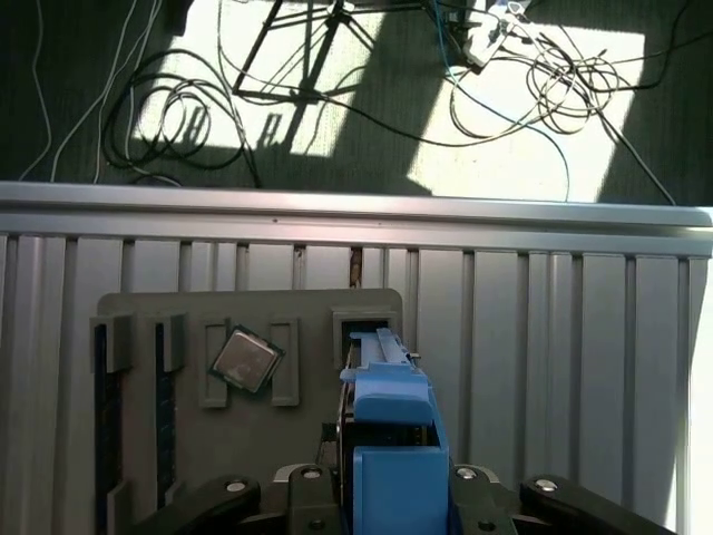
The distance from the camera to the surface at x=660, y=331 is 0.316 meters.
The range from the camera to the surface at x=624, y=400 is 0.314 meters.
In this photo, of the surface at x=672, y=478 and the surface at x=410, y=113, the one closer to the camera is the surface at x=672, y=478.
